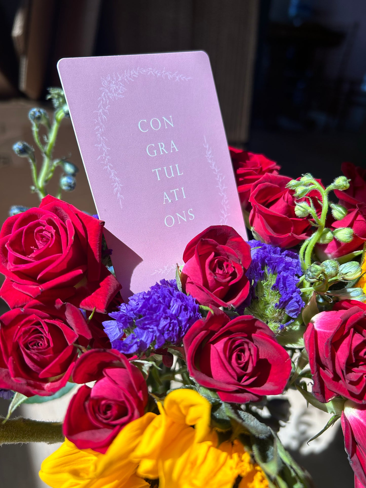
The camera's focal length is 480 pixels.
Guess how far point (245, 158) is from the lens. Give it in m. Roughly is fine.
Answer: Estimated at 0.33 m.
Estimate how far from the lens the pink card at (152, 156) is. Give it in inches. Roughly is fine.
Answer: Close to 11 in.
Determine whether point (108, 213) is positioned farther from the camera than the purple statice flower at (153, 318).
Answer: Yes.
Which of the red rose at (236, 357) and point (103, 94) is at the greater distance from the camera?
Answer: The farther one is point (103, 94).
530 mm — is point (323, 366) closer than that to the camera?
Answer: Yes.
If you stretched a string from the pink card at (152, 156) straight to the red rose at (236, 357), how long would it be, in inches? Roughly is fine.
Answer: That's roughly 5 in.
